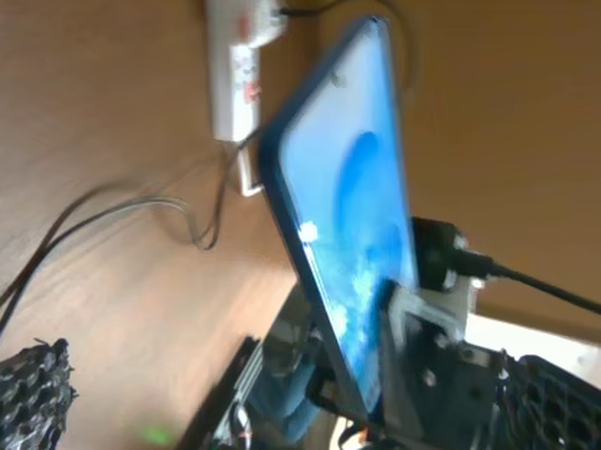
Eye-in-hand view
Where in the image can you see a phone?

(346, 224)

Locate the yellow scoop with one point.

yellow scoop not found

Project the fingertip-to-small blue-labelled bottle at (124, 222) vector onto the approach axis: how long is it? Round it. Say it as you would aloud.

no small blue-labelled bottle visible

